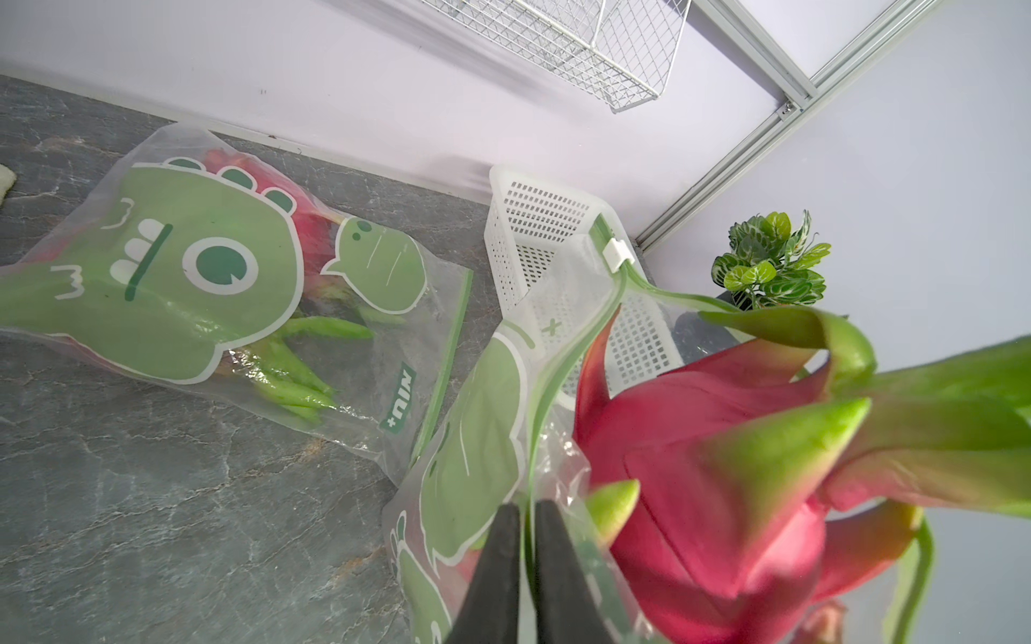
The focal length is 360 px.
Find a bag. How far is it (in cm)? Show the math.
Pixel: (227, 291)
Endpoints: (199, 393), (283, 175)
Apparent size = sqrt((283 - 199)**2 + (393 - 175)**2) = 234 px
True size ~ 18.6 cm
Depth = focal length * true size / apparent size = 360 * 18.6 / 234 = 28.6 cm
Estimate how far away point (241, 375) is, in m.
0.272
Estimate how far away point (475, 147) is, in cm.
59.5
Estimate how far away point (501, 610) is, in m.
0.063
